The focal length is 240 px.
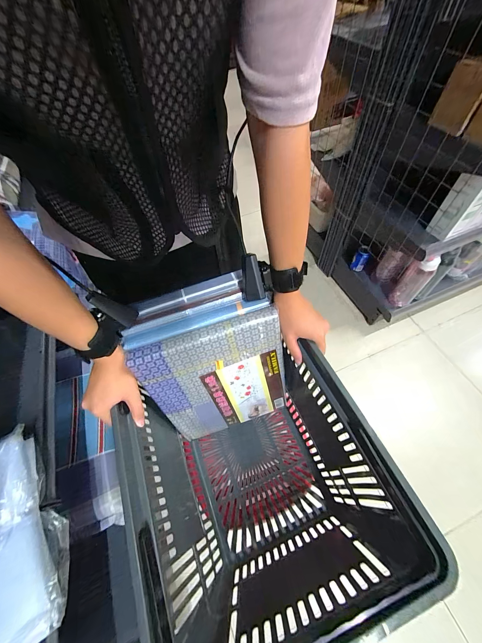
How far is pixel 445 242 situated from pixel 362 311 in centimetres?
44.0

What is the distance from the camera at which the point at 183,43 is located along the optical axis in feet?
0.540

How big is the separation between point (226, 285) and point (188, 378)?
0.555 feet

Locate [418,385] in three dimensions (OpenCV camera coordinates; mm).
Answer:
(854, 307, 1170)

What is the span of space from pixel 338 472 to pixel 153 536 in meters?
0.304

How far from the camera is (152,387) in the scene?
0.400 m

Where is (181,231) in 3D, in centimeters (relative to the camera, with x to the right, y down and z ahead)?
(-8.9, -13.4, 36.2)

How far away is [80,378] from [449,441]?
1.480m

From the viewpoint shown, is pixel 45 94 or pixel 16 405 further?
pixel 16 405

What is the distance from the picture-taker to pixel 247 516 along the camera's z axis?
18.65 inches

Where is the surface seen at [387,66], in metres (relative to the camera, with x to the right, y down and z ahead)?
(0.400, -0.695, 0.662)

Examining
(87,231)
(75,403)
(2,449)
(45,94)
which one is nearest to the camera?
(45,94)

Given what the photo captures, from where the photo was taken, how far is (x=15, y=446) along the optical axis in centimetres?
46.7

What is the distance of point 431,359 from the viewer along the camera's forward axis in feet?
3.731

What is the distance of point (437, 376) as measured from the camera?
1.105m

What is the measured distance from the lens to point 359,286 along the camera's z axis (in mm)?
1182

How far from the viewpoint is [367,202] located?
0.900m

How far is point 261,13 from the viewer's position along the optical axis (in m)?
0.171

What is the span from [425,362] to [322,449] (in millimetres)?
1008

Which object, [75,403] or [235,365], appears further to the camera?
[75,403]

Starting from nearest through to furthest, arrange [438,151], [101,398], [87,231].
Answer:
[101,398]
[87,231]
[438,151]

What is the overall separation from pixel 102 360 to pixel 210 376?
16.7 cm

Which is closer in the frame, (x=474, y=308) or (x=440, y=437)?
(x=440, y=437)
